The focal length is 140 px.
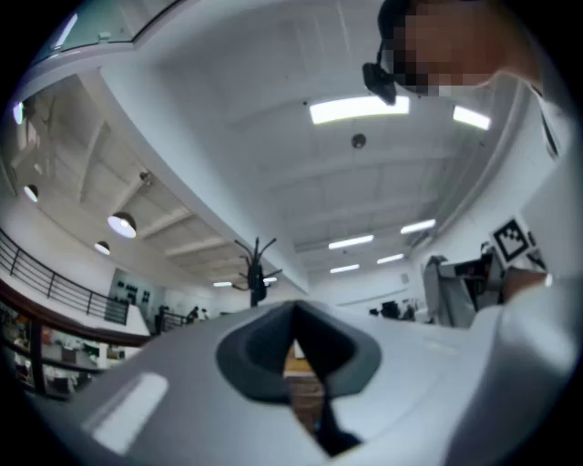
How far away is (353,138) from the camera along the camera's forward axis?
1312 millimetres

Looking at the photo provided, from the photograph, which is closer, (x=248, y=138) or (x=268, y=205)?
(x=248, y=138)

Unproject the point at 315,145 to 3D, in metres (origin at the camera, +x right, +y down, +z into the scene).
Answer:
(0.428, -1.611, 2.229)

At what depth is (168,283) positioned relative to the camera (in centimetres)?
464.2

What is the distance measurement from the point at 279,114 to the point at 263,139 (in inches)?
20.11

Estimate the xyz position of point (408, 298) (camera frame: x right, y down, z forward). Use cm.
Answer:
(536.3, 299.2, 484.8)

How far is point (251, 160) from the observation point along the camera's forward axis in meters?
2.362

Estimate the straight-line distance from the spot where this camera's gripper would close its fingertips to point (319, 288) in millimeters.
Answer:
6787

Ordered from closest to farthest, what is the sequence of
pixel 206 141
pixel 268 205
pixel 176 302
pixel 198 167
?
pixel 198 167, pixel 206 141, pixel 268 205, pixel 176 302

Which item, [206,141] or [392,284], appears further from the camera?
[392,284]

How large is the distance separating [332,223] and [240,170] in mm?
3028

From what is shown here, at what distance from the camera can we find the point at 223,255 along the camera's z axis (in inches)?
198.76

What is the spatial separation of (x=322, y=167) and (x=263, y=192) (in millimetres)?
1309

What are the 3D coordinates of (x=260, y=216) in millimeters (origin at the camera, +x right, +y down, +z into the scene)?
(-586, -316, 2460)

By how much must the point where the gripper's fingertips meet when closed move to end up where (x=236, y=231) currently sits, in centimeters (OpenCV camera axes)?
(-70.4, -7.5, 153.3)

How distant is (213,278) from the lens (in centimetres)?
658.7

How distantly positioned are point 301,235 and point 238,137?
3296mm

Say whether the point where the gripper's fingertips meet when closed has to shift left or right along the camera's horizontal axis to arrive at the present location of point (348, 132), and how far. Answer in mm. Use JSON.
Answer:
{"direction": "right", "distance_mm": 988}

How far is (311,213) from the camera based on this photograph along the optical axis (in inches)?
148.68

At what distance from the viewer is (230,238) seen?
173.0 cm

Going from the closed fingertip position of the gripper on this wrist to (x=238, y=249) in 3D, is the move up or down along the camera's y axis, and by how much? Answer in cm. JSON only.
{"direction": "down", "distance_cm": 54.6}

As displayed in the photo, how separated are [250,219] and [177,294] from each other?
627.7 centimetres

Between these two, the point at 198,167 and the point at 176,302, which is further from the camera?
the point at 176,302

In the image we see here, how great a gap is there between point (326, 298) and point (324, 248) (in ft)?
9.374

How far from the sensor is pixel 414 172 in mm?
2591

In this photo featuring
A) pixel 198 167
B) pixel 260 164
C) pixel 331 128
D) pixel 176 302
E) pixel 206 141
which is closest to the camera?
pixel 198 167

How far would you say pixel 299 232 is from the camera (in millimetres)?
4357
